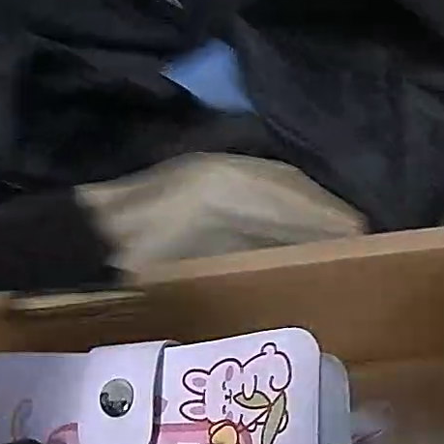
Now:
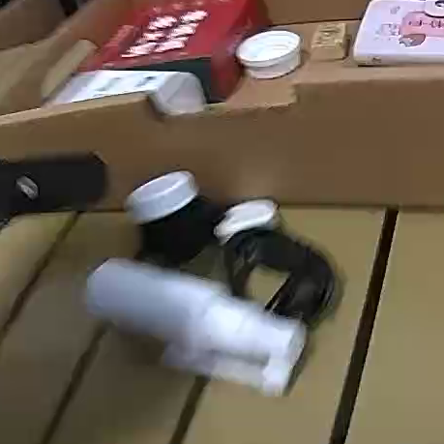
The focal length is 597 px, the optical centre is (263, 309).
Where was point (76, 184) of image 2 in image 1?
moved
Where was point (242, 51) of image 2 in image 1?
out of view
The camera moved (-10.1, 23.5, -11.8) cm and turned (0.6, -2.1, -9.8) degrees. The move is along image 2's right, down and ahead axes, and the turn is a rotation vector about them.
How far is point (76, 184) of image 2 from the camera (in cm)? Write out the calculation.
In image 1: it moved, so can't triangulate
Depth by eye ≈ 19.0 cm
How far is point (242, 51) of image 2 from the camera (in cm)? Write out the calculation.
In image 1: out of view, so can't triangulate
Depth by eye ≈ 35.9 cm
